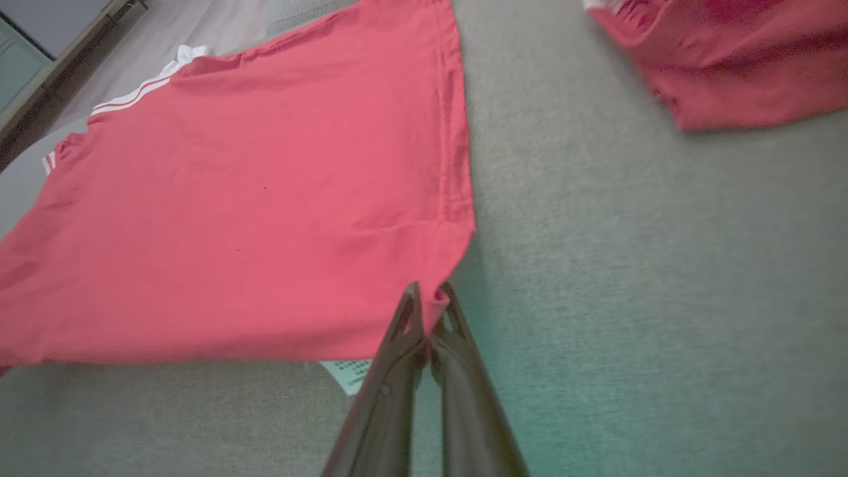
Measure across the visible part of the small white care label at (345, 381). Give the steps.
Real span ≈ 1.5 cm
Endpoints: (345, 360), (346, 394)
Span in pixels = sqrt((346 - 345)^2 + (394 - 360)^2) = 34 px
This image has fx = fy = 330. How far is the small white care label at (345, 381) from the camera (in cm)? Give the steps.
Depth = focal length * real span / span in pixels = 330 * 1.5 / 34 = 14.6 cm
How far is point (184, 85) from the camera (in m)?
0.301
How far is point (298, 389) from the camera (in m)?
0.158
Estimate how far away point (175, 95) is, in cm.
30.3
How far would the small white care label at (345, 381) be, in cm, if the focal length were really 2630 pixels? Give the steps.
Depth = focal length * real span / span in pixels = 2630 * 1.5 / 34 = 116.0 cm
